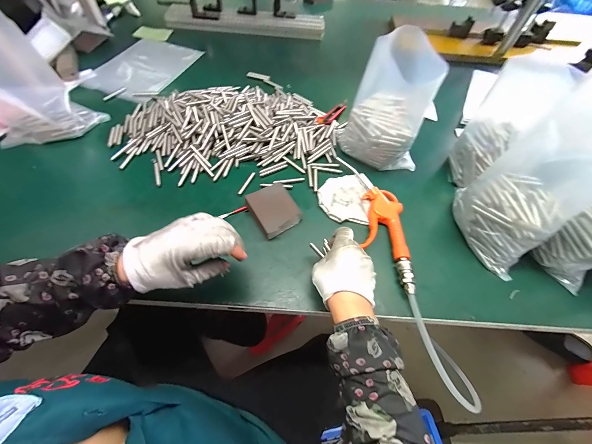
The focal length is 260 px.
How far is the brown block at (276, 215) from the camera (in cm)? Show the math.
Opposite edges: (261, 188), (286, 230)
Actual size ≈ 8.2 cm
Size in pixels = sqrt((286 - 261)^2 + (230 - 188)^2) = 49 px
Distance from the camera = focal length * actual size / size in pixels = 260 * 8.2 / 49 = 43.5 cm
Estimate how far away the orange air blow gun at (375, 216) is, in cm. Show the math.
Opposite edges: (336, 156), (413, 294)
Actual size ≈ 27.2 cm
Size in pixels = sqrt((413 - 336)^2 + (294 - 156)^2) = 158 px
Distance from the camera = focal length * actual size / size in pixels = 260 * 27.2 / 158 = 44.8 cm
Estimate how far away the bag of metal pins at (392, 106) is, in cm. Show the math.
Opposite edges: (424, 32), (370, 166)
Actual size ≈ 25.3 cm
Size in pixels = sqrt((424 - 370)^2 + (166 - 32)^2) = 144 px
Distance from the camera = focal length * actual size / size in pixels = 260 * 25.3 / 144 = 45.7 cm
